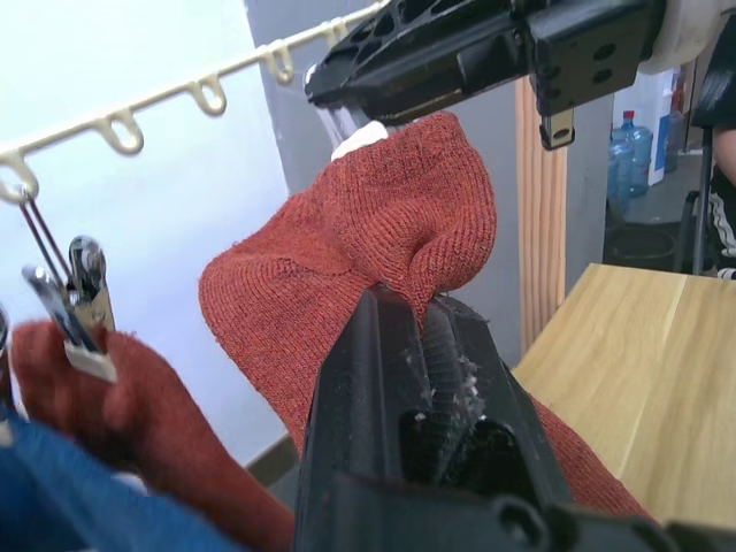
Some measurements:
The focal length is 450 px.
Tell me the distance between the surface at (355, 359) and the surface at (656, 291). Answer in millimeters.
491
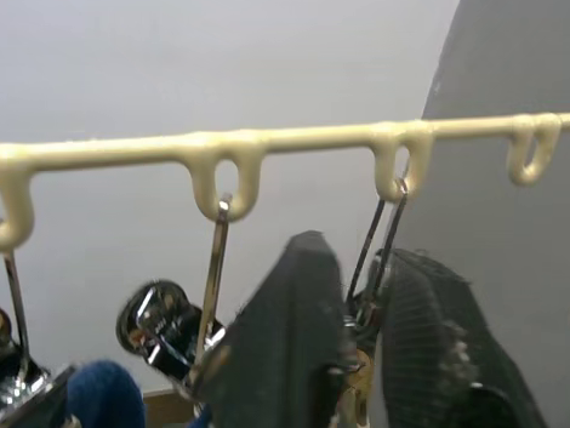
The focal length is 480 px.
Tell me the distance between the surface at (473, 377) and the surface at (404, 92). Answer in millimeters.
777
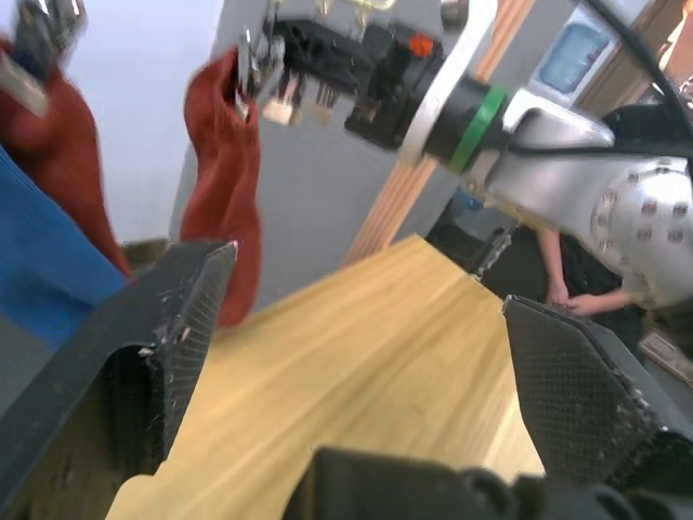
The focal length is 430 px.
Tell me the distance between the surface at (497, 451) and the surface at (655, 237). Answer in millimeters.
267
